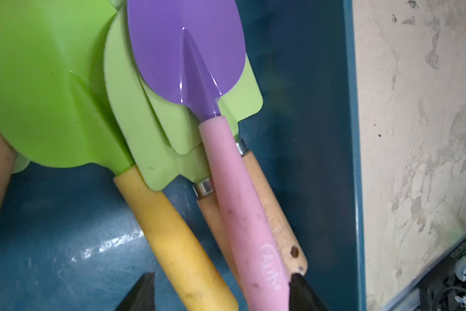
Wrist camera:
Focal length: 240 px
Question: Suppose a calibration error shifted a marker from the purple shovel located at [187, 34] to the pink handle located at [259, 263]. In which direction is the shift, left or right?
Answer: Right

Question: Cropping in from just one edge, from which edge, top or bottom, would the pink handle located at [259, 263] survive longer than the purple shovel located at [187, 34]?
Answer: Top

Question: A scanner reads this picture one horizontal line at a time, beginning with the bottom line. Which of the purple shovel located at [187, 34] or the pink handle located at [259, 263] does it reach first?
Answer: The pink handle

